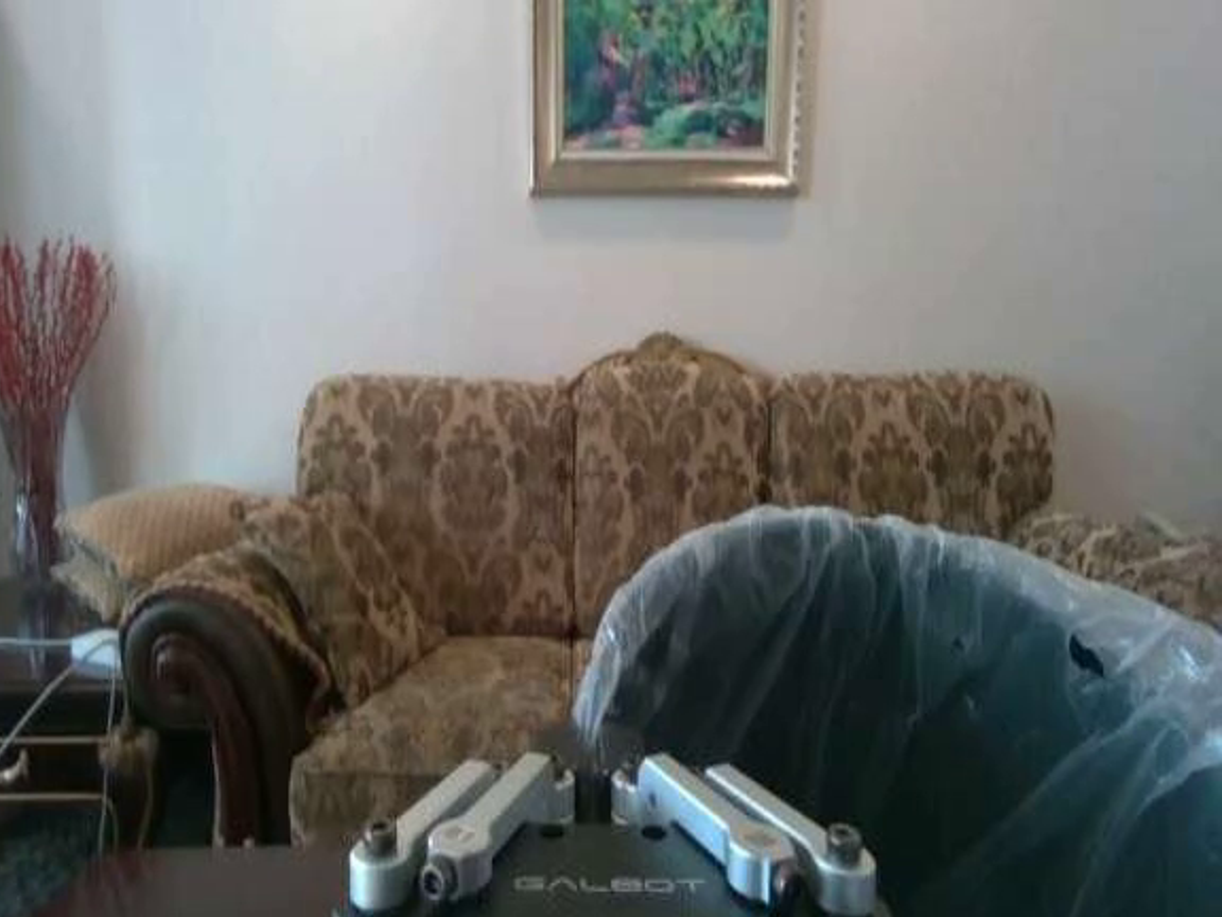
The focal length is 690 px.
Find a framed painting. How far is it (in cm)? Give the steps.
Position in the image: (662, 96)
Endpoints: (535, 97), (800, 97)
Apparent size = 800 - 535 = 265 px
Physical size: about 78.1 cm
Distance from the camera = focal length * physical size / apparent size = 690 * 78.1 / 265 = 203.4 cm
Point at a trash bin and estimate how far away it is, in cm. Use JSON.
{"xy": [1006, 716], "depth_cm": 27.1}
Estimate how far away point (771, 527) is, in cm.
27.9
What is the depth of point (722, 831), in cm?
13.5
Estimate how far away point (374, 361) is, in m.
2.122
